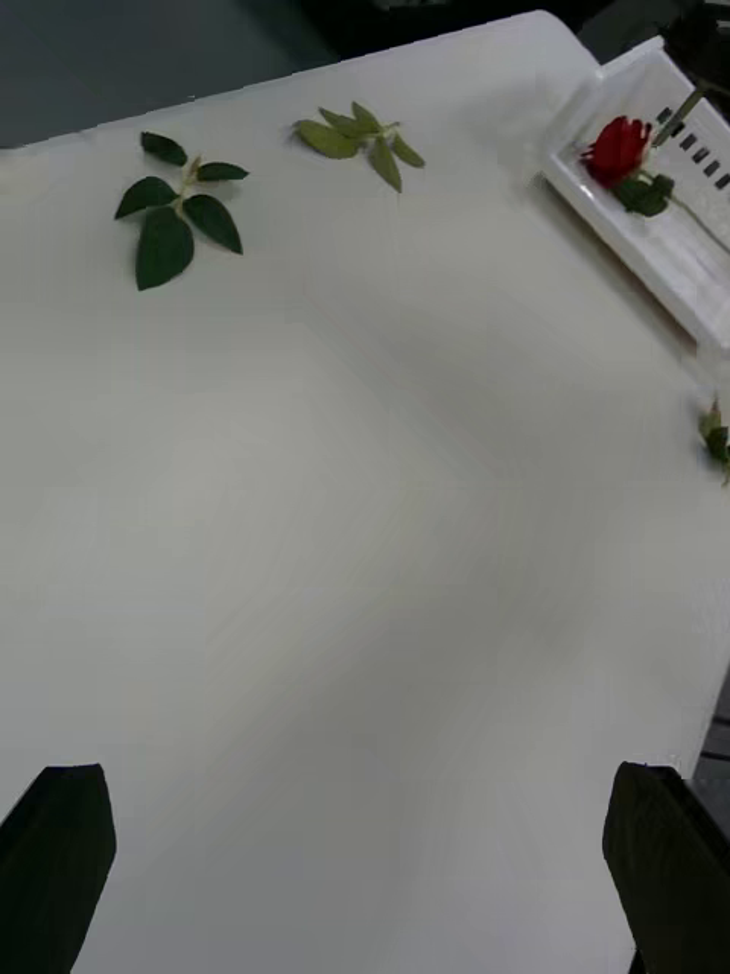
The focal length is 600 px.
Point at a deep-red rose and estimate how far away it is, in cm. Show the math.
Location: (616, 151)
Edge pixels: (599, 135), (638, 165)
Size in the image = √((638 - 599)² + (165 - 135)²) = 49 px
Physical size ≈ 6.3 cm
Depth = focal length · physical size / size in the image = 600 · 6.3 / 49 = 77.1 cm
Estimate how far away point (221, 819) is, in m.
0.33
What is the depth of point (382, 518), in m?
0.45
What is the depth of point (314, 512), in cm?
43.1
